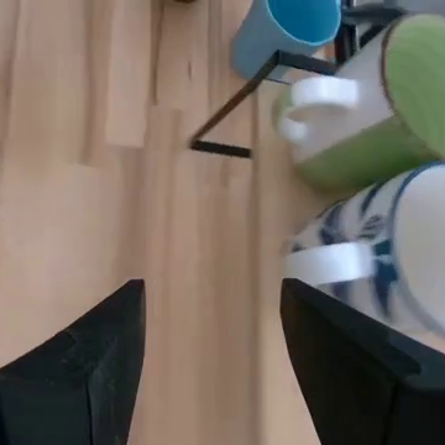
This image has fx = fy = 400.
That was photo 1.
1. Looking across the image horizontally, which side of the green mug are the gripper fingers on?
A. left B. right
A
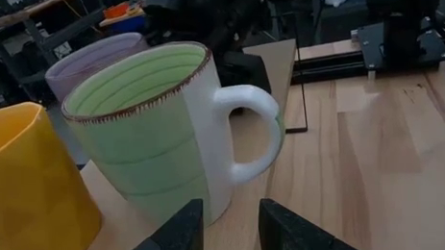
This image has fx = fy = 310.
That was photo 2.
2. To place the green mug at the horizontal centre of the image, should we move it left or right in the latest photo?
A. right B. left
A
